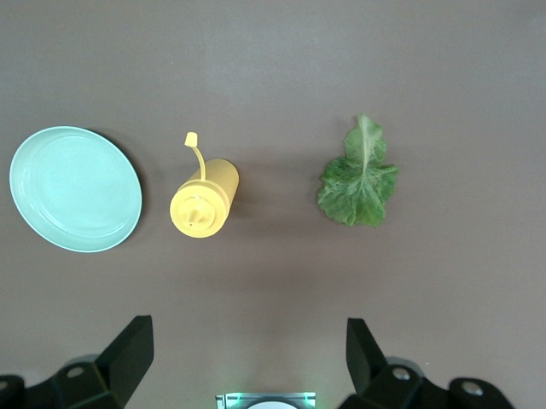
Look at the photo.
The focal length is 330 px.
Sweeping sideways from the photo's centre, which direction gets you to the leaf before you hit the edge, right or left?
right

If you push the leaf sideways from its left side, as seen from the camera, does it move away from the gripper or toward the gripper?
away from the gripper

